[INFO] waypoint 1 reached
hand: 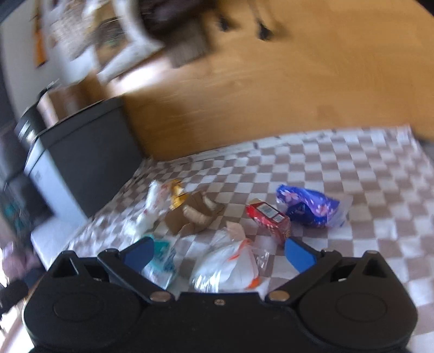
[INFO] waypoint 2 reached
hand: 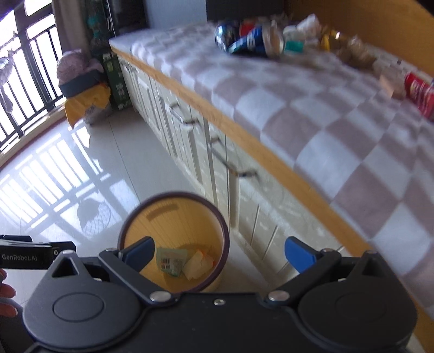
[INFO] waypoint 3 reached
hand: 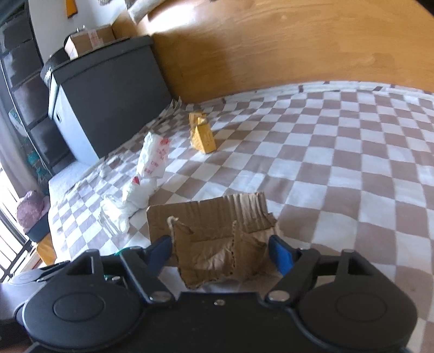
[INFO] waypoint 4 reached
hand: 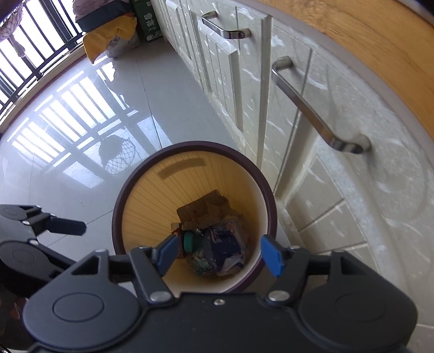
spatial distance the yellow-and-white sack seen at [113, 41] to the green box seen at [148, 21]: 9.2 inches.
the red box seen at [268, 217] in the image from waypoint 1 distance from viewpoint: 10.6 inches.
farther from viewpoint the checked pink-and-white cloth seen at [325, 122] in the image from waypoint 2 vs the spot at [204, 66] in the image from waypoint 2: The spot at [204, 66] in the image from waypoint 2.
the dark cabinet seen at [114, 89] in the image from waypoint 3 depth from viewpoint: 20.3 inches.
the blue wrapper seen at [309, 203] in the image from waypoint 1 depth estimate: 10.0 inches.
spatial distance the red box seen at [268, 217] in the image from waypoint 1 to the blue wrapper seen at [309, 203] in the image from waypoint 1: 2.3 inches.
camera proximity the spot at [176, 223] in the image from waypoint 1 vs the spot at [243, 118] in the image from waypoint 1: The spot at [176, 223] in the image from waypoint 1.
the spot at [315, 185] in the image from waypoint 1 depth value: 14.2 inches.
